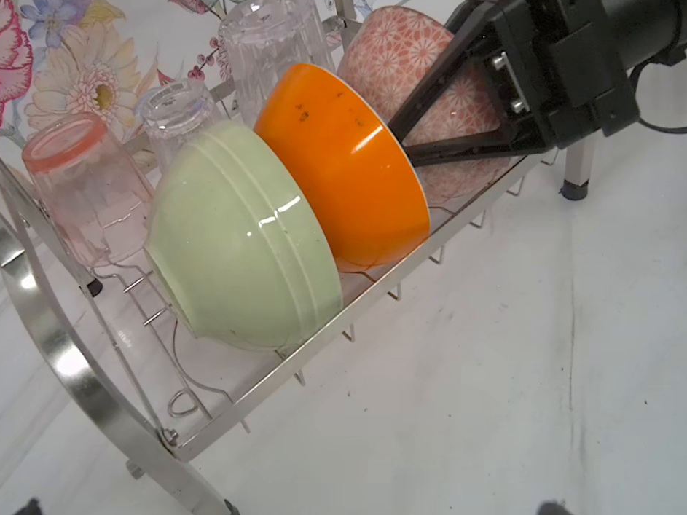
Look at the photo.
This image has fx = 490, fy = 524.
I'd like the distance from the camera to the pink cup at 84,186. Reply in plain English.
Measured from the camera, the pink cup at 84,186 is 302 mm away.
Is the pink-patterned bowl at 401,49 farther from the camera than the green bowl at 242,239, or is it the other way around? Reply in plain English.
Of the pink-patterned bowl at 401,49 and the green bowl at 242,239, the camera is farther from the pink-patterned bowl.
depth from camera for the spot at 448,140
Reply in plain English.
The spot at 448,140 appears at a camera distance of 255 mm.
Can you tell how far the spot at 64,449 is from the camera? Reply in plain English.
The camera sees the spot at 64,449 at a depth of 303 mm.
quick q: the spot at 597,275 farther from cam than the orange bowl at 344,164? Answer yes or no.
Yes
